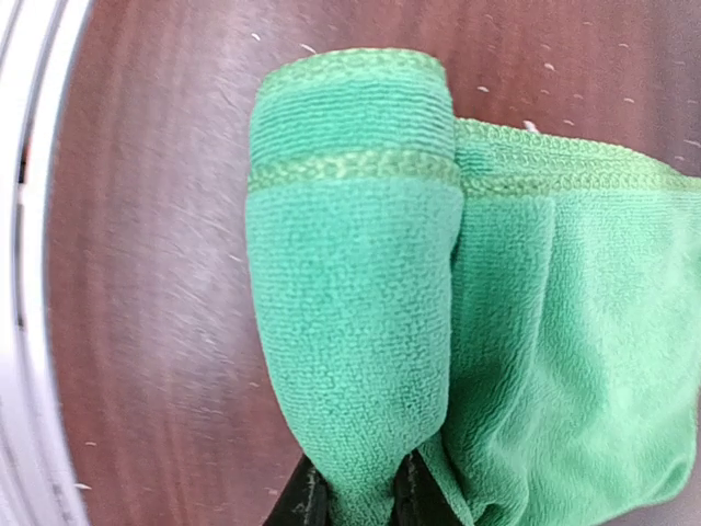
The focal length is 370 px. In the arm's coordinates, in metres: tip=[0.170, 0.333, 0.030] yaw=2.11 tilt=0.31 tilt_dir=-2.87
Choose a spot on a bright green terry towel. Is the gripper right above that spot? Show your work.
Bright green terry towel: pixel (478, 290)
Going straight down, the gripper lands at: (361, 459)
Offset right in the image ≈ 0.029 m
Offset up in the image ≈ 0.047 m
Image right, in the arm's axes = (cos(yaw), sin(yaw)) = (cos(2.11), sin(2.11)) = (-0.513, 0.858)
Image up, in the arm's axes = (-sin(yaw), cos(yaw)) = (-0.858, -0.513)
Move = offset right × image right + offset up × image up = 0.029 × (-0.513, 0.858) + 0.047 × (-0.858, -0.513) = (-0.055, 0.001) m
Goal = tip + move = (0.170, 0.333) + (-0.055, 0.001) = (0.115, 0.334) m
Length of the move = √((-0.055)² + 0.001²) = 0.055 m
Lined up (within 0.02 m)? 0.055 ≥ 0.02, so no
